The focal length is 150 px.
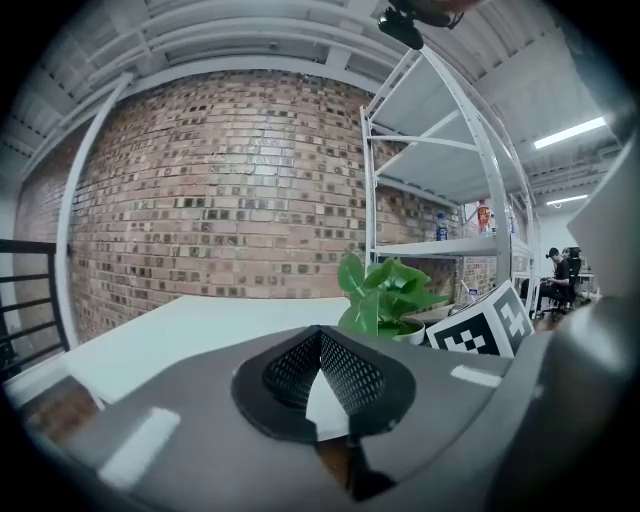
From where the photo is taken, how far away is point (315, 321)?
18.81 inches

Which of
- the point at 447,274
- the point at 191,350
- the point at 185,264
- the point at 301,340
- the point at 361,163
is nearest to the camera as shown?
the point at 301,340

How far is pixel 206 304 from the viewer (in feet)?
1.70

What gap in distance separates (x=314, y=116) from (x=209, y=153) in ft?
2.11

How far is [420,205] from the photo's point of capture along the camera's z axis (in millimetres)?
911

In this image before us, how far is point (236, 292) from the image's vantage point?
63.5 cm

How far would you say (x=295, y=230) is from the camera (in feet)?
2.31

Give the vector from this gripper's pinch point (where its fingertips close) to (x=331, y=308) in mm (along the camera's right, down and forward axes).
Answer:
(40, 171, 493)

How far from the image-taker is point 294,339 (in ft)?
0.28

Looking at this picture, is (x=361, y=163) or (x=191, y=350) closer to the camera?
(x=191, y=350)

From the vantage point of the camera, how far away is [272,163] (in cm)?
67.7

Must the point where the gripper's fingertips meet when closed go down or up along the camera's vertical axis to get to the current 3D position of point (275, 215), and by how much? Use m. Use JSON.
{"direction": "up", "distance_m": 0.237}

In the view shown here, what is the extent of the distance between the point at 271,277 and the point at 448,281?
4.160 ft

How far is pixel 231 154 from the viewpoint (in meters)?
0.62

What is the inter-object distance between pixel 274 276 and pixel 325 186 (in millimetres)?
519

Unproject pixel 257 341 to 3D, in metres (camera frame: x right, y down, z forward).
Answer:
(-0.038, 0.053, 0.081)

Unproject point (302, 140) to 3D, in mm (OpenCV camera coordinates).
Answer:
(-96, -630, 715)

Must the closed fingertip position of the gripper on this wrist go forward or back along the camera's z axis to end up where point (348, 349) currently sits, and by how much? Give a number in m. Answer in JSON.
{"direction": "back", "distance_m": 0.035}

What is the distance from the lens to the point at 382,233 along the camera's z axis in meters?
0.83

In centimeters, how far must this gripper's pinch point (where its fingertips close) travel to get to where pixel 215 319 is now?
49.7

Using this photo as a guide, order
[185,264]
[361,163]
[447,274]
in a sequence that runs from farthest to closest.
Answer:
1. [447,274]
2. [361,163]
3. [185,264]

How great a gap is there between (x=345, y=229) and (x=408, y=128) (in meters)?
0.87

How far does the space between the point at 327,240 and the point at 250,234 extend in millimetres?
368

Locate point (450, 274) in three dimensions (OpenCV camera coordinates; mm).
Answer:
(1033, 159, 973)

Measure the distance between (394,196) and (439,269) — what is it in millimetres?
630

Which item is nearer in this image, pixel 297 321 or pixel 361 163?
pixel 297 321
